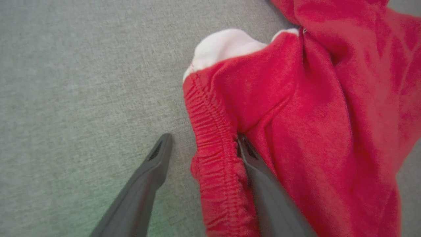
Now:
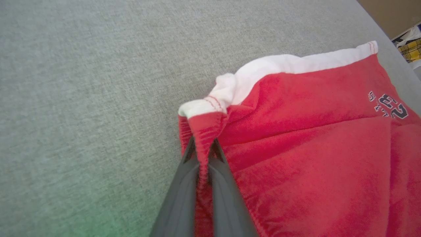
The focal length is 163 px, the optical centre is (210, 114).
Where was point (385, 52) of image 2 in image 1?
out of view
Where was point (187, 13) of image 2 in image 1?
out of view
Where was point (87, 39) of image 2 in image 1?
out of view
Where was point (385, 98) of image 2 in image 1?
out of view
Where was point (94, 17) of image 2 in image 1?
out of view
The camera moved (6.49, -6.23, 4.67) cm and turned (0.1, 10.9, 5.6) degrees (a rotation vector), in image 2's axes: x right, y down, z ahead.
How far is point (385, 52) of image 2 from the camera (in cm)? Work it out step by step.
Same point in image 1: out of view, so can't triangulate
Depth ~ 26.2 cm
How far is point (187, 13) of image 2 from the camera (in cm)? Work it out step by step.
Same point in image 1: out of view, so can't triangulate
Depth ~ 15.3 cm
